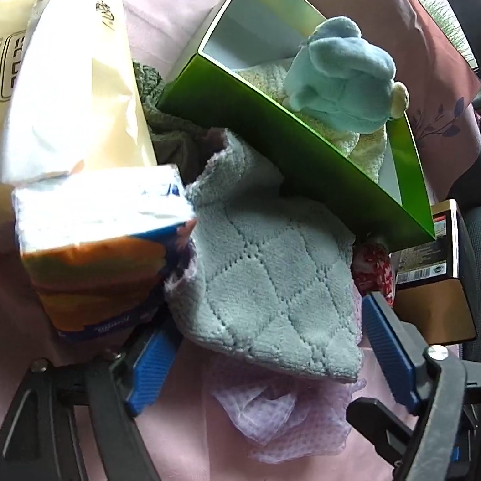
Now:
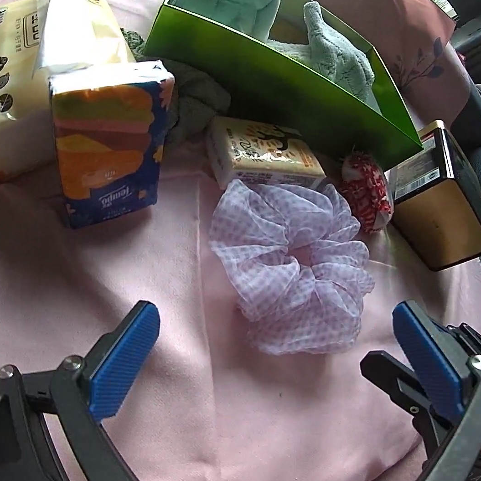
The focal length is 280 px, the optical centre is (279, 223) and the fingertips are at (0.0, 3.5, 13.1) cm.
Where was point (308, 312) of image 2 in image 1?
[303, 426]
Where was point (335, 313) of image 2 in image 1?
[329, 427]
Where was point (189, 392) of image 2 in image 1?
out of view
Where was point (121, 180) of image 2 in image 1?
[121, 314]
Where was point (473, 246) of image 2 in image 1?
[460, 333]
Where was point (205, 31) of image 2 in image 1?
[237, 93]
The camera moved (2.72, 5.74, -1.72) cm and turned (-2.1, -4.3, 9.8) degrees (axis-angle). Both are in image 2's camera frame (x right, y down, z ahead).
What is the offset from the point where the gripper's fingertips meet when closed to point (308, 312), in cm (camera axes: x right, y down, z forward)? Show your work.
Same point in image 1: (303, 426)
Lens distortion: too large to triangulate
Depth by eye ≈ 14.4 cm
Right of the camera ≈ 1.6 cm
Down from the camera ≈ 4.8 cm
From the fingertips = (right, down, depth) − fingertips = (1.6, 4.8, 14.4) − (0.0, 3.5, 13.1) = (1.6, 1.3, 1.3) cm
Between the fingers? maybe
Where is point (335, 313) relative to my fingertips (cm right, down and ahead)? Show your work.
Same point in image 1: (329, 427)
Lens distortion: too large to triangulate
Depth by eye ≈ 14.2 cm
Right of the camera ≈ 3.0 cm
Down from the camera ≈ 4.8 cm
From the fingertips = (right, down, depth) − fingertips = (3.0, 4.8, 14.2) − (0.0, 3.5, 13.1) = (3.0, 1.3, 1.1) cm
Between the fingers? maybe
